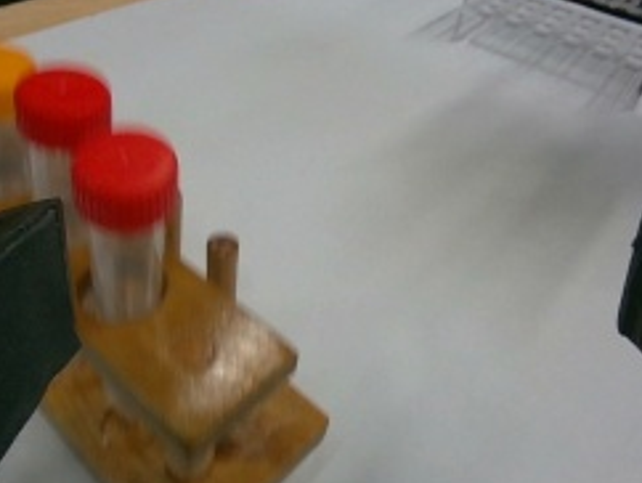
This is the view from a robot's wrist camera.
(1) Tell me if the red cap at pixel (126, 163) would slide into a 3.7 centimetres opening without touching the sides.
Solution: Yes.
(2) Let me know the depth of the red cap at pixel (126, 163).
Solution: Around 11.9 centimetres.
